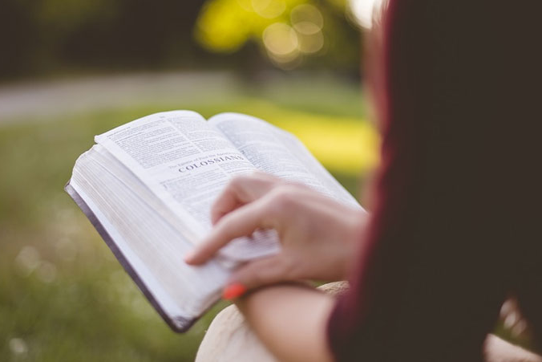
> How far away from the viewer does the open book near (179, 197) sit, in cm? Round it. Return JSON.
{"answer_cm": 69}
